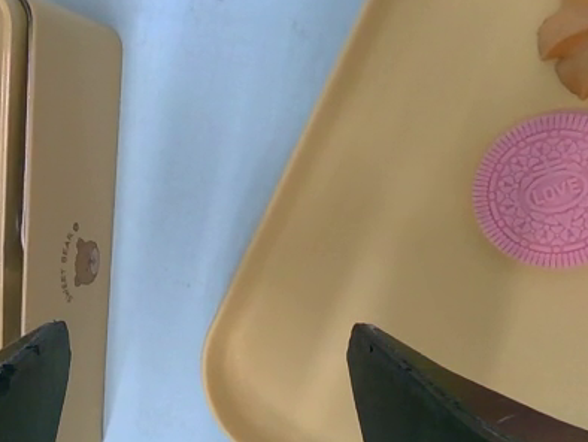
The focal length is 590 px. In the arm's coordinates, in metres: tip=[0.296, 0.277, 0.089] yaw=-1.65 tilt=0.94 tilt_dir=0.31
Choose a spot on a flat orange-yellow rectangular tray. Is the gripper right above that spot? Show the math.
Flat orange-yellow rectangular tray: pixel (355, 251)
Where the gripper would land: (299, 309)
Offset right in the picture ≈ 0.020 m
Offset up in the picture ≈ 0.021 m
Picture right, in the arm's axes = (cos(yaw), sin(yaw)) = (cos(-1.65), sin(-1.65)) = (-0.079, -0.997)
Picture up, in the arm's axes = (-sin(yaw), cos(yaw)) = (0.997, -0.079)
Move = offset right · picture right + offset up · picture up = 0.020 · (-0.079, -0.997) + 0.021 · (0.997, -0.079) = (0.019, -0.022) m
Goal = tip + move = (0.296, 0.277) + (0.019, -0.022) = (0.315, 0.255) m
Distance to move = √(0.019² + (-0.022)²) = 0.029 m
Lined up (within 0.02 m)? 0.029 ≥ 0.02, so no
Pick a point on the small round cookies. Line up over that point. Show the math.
Small round cookies: pixel (560, 188)
Where the gripper would land: (299, 309)
Offset right in the picture ≈ 0.081 m
Offset up in the picture ≈ 0.039 m
Picture right, in the arm's axes = (cos(yaw), sin(yaw)) = (cos(-1.65), sin(-1.65)) = (-0.079, -0.997)
Picture up, in the arm's axes = (-sin(yaw), cos(yaw)) = (0.997, -0.079)
Move = offset right · picture right + offset up · picture up = 0.081 · (-0.079, -0.997) + 0.039 · (0.997, -0.079) = (0.032, -0.084) m
Goal = tip + move = (0.296, 0.277) + (0.032, -0.084) = (0.328, 0.193) m
Distance to move = √(0.032² + (-0.084)²) = 0.090 m
Already lined up (within 0.02 m)? 0.090 ≥ 0.02, so no
